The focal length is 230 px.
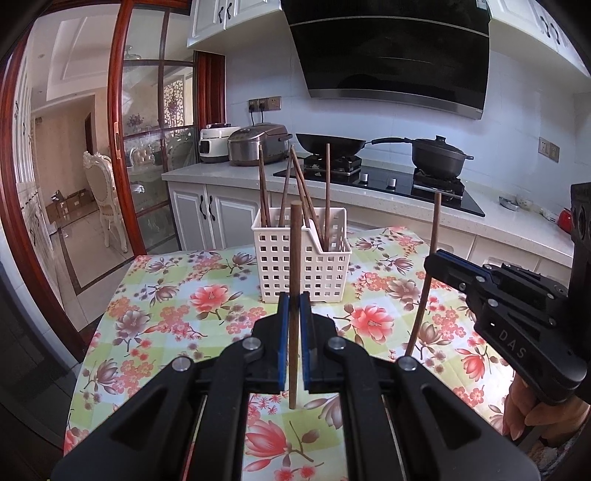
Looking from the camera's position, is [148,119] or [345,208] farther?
[148,119]

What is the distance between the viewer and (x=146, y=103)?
1004mm

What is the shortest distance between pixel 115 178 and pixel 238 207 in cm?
82.7

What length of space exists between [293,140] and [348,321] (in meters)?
1.214

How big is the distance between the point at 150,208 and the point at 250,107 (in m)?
0.954

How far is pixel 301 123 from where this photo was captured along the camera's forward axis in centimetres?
123.8

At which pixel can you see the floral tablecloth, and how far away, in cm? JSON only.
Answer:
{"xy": [177, 296], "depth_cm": 39.8}

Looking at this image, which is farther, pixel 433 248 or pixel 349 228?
pixel 349 228

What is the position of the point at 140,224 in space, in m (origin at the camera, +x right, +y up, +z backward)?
(-1.001, 0.123, -1.236)

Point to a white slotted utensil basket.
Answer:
(305, 255)

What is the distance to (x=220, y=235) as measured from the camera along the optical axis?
112.0 cm

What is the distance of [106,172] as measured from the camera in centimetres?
149.9

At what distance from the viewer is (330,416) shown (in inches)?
8.38

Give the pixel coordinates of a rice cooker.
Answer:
[256,147]

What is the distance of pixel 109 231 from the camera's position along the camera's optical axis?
2053 mm

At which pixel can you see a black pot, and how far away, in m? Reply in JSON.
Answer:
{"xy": [437, 157], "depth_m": 0.664}

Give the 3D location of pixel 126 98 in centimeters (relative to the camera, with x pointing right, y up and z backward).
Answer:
(-99.9, 85.9, -87.0)

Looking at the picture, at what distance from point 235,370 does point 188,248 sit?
1.458 m

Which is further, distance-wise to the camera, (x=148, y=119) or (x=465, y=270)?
(x=148, y=119)

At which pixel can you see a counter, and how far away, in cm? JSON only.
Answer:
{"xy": [369, 192], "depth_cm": 67.5}

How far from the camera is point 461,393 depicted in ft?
0.669

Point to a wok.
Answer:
(334, 141)

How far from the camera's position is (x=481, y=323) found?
0.087 metres
